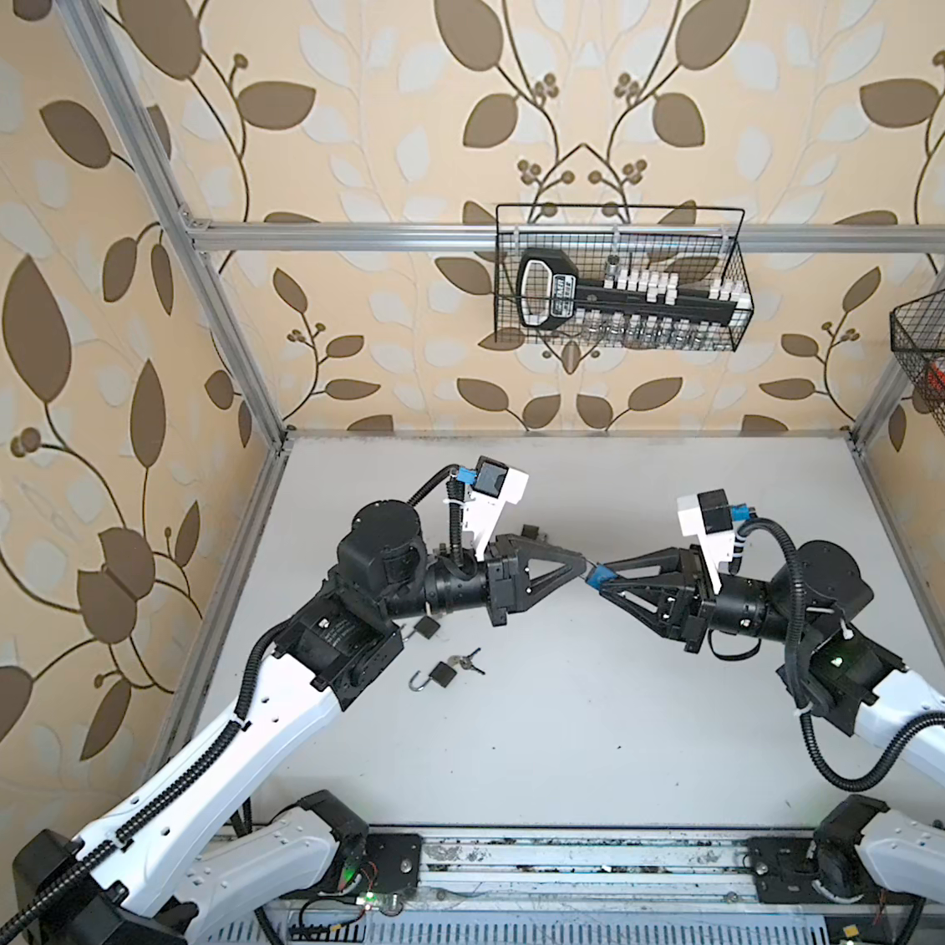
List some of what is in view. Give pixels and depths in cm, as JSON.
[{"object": "black padlock front keys", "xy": [444, 673], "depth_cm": 91.5}, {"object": "red capped item", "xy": [942, 372], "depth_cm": 88.3}, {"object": "black socket set holder", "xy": [551, 291], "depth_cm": 85.8}, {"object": "back wire basket", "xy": [567, 277], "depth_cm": 84.0}]
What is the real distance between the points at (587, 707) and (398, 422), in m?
0.677
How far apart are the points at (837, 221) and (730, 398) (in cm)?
36.0
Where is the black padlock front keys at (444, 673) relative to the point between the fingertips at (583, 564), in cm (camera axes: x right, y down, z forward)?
-18.2, 19.7, 30.9
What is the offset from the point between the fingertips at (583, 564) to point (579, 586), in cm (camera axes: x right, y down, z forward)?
-0.4, 2.1, 0.0
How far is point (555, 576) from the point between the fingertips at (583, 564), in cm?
3.1
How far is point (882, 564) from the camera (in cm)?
104.8
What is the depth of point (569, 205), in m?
0.921
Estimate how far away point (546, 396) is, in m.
1.196
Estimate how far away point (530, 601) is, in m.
0.586
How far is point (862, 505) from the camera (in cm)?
113.1
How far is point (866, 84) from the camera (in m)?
0.793
